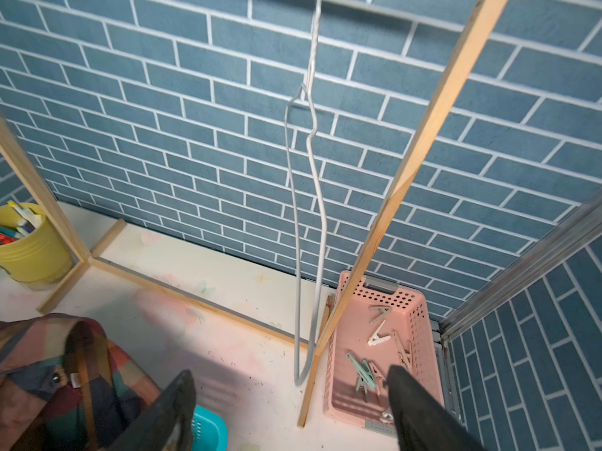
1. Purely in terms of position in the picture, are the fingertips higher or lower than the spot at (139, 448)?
higher
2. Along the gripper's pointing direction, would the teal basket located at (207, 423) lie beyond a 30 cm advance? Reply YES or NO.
NO
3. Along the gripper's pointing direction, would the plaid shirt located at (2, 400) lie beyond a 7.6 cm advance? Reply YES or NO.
YES
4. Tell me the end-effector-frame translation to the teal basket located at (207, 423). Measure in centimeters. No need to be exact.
left 12, then down 33, then forward 16
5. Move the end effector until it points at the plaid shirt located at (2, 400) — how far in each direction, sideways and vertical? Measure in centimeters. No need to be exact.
left 36, then down 23
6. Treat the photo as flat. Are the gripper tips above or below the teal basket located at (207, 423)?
above
